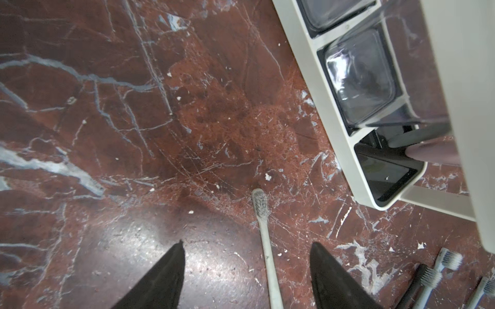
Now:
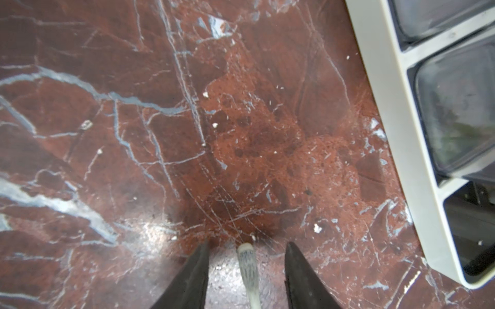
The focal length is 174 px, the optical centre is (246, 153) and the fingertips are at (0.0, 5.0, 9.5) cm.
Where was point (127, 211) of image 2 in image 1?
[111, 169]
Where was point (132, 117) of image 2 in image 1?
[110, 93]
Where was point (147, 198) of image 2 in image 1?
[127, 158]
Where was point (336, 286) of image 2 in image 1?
[287, 222]
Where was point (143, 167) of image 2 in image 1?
[122, 133]
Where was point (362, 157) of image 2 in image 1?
[298, 120]
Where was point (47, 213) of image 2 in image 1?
[41, 174]
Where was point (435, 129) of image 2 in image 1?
[343, 94]
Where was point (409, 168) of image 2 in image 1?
[331, 125]
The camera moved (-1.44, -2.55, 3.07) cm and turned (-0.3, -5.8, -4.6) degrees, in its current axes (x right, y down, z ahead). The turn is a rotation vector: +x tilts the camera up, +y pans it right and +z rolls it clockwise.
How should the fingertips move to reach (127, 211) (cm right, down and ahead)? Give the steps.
Match in image 1: (111, 169)
Lens distortion: small
Corrected for the turn = (111, 169) rotated by (0.3, 5.8, 4.6) degrees = (137, 158)
Parallax in y = 158 - 211 = -53 px
Pixels from centre = 158 - 153 = 5 px
Depth = (focal length * move down - pixels from centre * move ahead) / parallax = (174 * (-2.55) - 5 * 3.07) / (-53) = (-443.7 - 15.35) / (-53) = -459.05 / (-53) = 8.7 cm
Right of the camera: about -5.9 cm
Down from the camera: about 2.7 cm
Offset = (right, down, depth) - fingertips = (-5.9, 2.7, 8.7) - (0.0, 5.0, 9.5) = (-5.9, -2.3, -0.8) cm
Is that point where the fingertips would close? no
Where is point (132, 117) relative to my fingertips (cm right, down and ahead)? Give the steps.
Match in image 1: (110, 93)
Lens distortion: small
Corrected for the turn = (110, 93) rotated by (0.3, 5.8, 4.6) degrees = (141, 87)
Parallax in y = 87 - 117 = -30 px
Pixels from centre = 87 - 153 = -66 px
Depth = (focal length * move down - pixels from centre * move ahead) / parallax = (174 * (-2.55) - (-66) * 3.07) / (-30) = (-443.7 - (-202.62)) / (-30) = -241.08 / (-30) = 8.0 cm
Right of the camera = (x - centre x) * depth / focal length = (132 - 246) * 8.0 / 174 = -5.2 cm
Down from the camera = (y - centre y) * depth / focal length = (117 - 153) * 8.0 / 174 = -1.7 cm
Offset = (right, down, depth) - fingertips = (-5.2, -1.7, 8.0) - (0.0, 5.0, 9.5) = (-5.2, -6.7, -1.5) cm
Is that point where the fingertips would close? no
